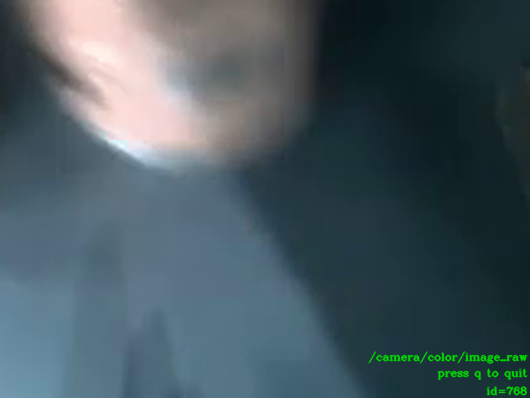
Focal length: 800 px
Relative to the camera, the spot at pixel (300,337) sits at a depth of 24.7 centimetres.
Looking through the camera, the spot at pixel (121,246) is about 24.9 centimetres away.
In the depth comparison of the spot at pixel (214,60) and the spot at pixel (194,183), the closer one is the spot at pixel (214,60).
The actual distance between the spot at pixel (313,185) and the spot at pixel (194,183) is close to 3.9 centimetres.
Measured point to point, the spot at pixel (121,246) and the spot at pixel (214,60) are 6.5 centimetres apart.
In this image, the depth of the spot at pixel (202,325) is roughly 24.2 centimetres.
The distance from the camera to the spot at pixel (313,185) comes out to 27.3 centimetres.
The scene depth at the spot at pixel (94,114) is 25.6 centimetres.
